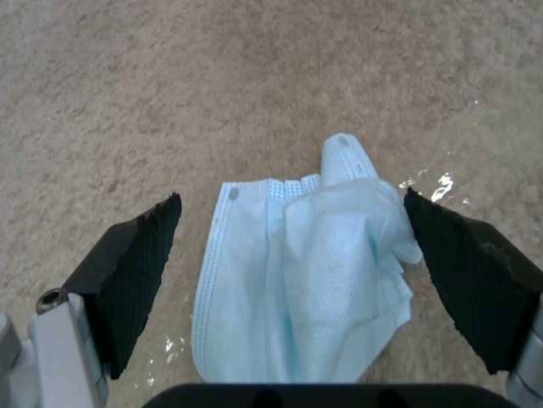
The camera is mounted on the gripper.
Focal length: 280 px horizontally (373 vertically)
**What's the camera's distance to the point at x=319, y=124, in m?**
approximately 0.168 meters

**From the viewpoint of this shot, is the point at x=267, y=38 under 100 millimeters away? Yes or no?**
no

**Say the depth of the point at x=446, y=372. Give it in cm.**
approximately 10.9 centimeters

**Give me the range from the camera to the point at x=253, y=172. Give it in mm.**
approximately 162 millimeters

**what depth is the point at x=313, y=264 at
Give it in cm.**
approximately 9.8 centimeters

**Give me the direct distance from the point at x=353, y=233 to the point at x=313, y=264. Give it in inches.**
approximately 0.7 inches

